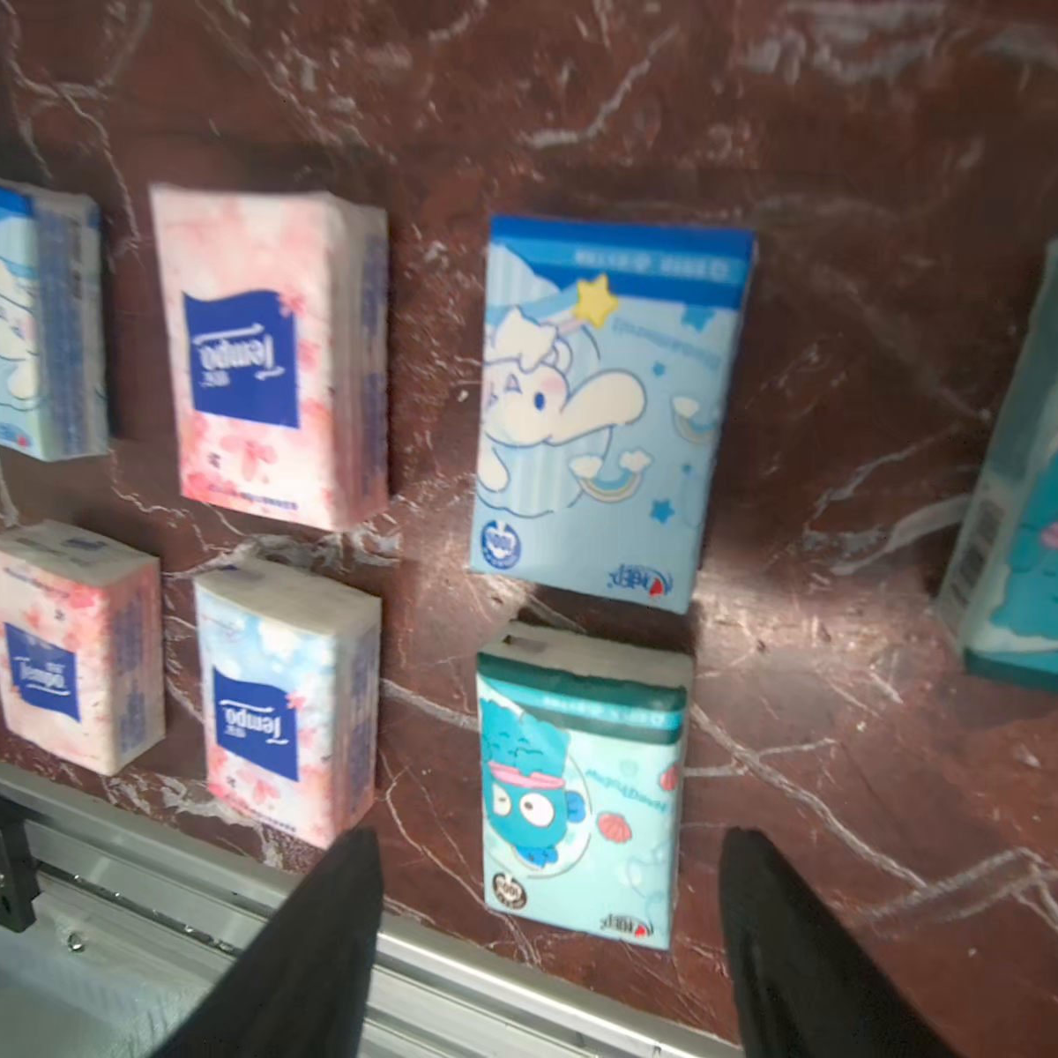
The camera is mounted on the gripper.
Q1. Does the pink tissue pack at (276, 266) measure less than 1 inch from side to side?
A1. Nope.

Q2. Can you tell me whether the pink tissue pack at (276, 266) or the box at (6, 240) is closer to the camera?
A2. The pink tissue pack sits closer.

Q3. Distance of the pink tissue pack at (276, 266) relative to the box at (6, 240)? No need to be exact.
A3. It's about 0.09 meters.

